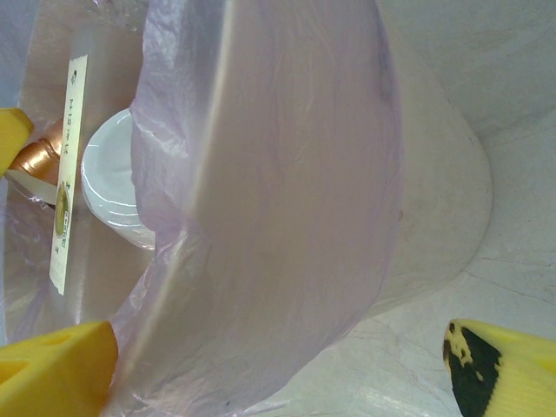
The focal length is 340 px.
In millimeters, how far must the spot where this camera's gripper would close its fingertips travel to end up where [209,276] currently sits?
31

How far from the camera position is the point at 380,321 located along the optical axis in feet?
1.146

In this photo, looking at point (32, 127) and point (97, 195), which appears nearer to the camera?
point (97, 195)

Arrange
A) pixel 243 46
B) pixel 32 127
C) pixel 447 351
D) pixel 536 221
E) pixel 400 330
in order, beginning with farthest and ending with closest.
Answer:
pixel 400 330 → pixel 536 221 → pixel 32 127 → pixel 447 351 → pixel 243 46

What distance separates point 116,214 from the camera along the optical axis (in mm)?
151

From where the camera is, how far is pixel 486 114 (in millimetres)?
300

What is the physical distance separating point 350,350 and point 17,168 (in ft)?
1.110

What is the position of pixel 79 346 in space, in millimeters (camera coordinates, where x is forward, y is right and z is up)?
(77, -44, -31)

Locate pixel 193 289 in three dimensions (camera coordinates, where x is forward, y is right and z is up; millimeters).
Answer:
(74, -17, -17)

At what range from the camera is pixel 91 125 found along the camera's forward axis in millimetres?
170

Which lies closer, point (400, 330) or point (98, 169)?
point (98, 169)

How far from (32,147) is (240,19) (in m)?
0.187

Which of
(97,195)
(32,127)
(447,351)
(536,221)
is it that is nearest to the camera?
(447,351)

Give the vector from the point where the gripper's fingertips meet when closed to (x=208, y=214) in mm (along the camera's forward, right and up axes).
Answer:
(-23, -15, 34)

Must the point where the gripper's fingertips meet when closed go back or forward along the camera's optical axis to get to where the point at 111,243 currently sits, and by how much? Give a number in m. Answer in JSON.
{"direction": "forward", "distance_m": 0.082}

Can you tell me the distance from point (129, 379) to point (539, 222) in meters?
0.308

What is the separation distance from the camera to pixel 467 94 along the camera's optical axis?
313mm

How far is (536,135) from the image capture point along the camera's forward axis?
27.3cm

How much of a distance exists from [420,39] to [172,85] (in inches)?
14.31

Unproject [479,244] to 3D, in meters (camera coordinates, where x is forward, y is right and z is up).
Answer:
(0.288, 0.175, -0.030)

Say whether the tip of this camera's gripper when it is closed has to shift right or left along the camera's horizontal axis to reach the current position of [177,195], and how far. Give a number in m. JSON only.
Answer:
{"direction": "left", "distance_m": 0.021}

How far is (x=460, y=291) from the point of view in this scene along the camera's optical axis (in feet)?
0.982

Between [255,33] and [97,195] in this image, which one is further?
[97,195]

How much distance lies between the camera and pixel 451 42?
0.328m

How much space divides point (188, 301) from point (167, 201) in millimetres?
22

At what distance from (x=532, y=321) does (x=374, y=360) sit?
14.7 cm

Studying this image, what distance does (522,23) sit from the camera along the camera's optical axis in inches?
11.36
